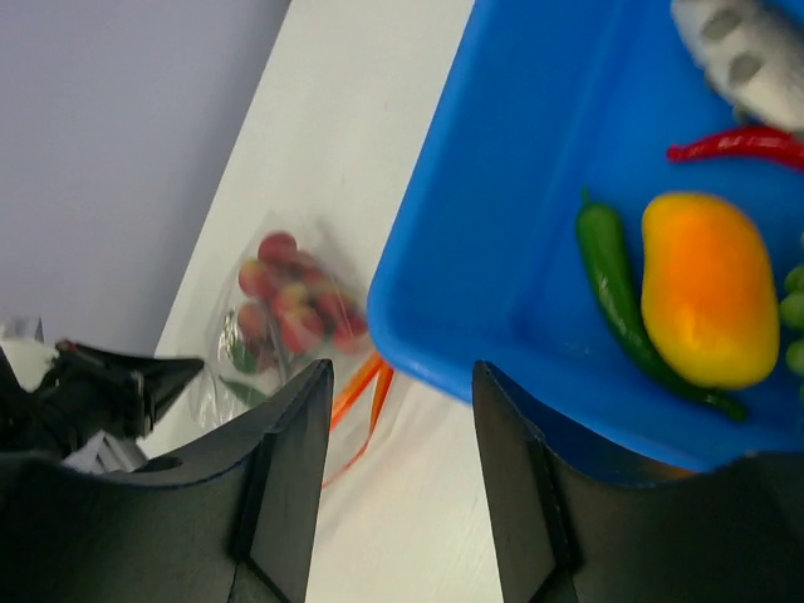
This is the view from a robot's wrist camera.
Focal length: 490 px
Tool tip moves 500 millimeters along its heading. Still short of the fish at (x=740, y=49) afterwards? Nope
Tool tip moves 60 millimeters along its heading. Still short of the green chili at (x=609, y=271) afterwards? Yep
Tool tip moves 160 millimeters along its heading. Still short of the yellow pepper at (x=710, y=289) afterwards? Nope
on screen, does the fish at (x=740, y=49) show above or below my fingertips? In the photo, the fish at (x=740, y=49) is above the fingertips.
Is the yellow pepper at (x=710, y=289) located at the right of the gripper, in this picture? Yep
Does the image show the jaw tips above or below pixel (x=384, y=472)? In the image, the jaw tips are above pixel (x=384, y=472).
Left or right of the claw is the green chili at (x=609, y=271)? Easy: right.
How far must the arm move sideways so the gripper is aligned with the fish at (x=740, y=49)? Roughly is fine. Around 8 inches right.
